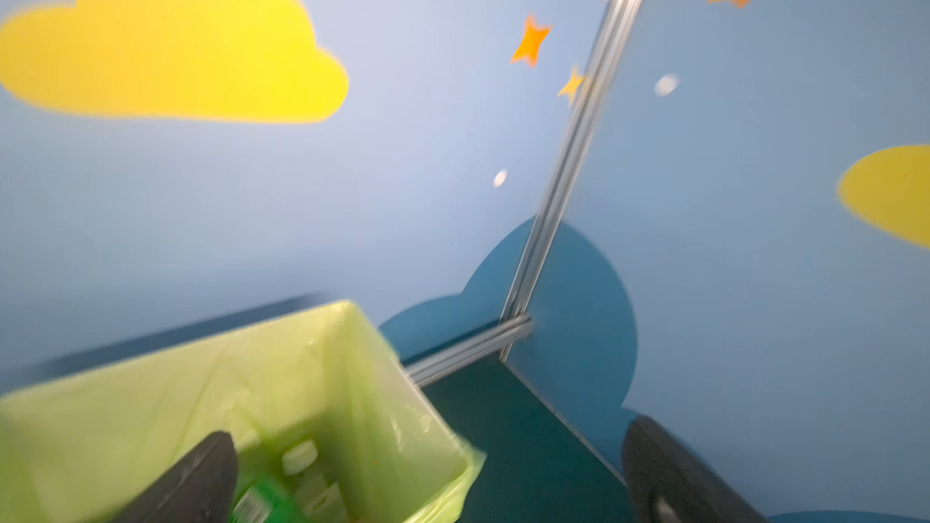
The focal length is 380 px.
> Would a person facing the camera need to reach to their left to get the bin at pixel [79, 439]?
No
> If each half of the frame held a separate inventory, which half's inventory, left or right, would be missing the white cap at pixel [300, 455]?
Right
